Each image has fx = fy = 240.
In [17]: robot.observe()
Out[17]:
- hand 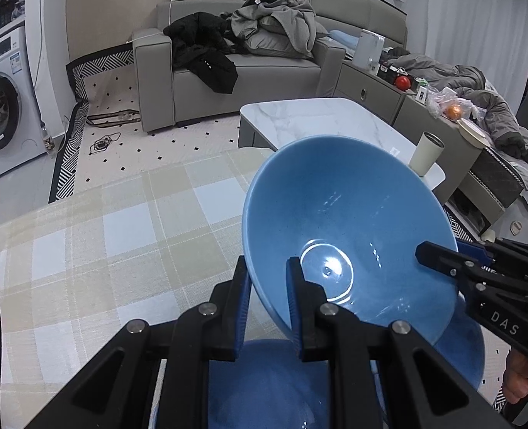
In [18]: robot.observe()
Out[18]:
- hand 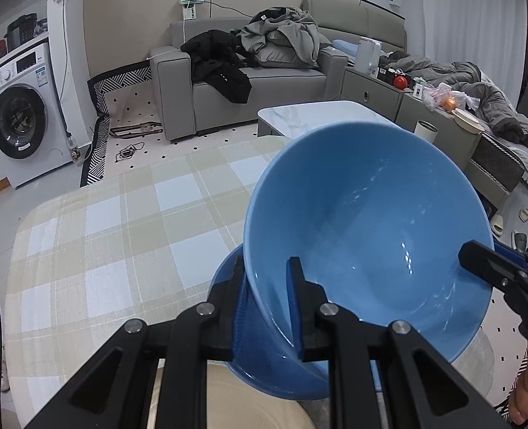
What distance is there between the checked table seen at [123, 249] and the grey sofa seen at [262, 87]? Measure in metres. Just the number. 1.647
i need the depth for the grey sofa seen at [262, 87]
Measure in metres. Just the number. 1.638
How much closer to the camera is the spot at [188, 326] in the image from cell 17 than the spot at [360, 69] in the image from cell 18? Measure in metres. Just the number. 1.372
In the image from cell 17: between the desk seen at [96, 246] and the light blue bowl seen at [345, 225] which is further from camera desk
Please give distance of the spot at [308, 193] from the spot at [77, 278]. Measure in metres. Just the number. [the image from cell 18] 0.431
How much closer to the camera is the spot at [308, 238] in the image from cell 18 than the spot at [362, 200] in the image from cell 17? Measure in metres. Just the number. 0.034
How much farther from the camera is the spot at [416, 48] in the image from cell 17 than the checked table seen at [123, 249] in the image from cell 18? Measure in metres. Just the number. 2.193
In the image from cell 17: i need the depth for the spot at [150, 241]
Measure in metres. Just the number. 0.350
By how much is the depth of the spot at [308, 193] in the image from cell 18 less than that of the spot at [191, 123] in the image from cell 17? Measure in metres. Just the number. 1.336
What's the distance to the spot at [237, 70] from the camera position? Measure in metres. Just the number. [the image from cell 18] 1.477
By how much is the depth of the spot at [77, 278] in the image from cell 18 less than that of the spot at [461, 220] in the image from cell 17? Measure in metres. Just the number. 1.106
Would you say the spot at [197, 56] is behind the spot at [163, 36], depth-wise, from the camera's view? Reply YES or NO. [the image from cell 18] NO
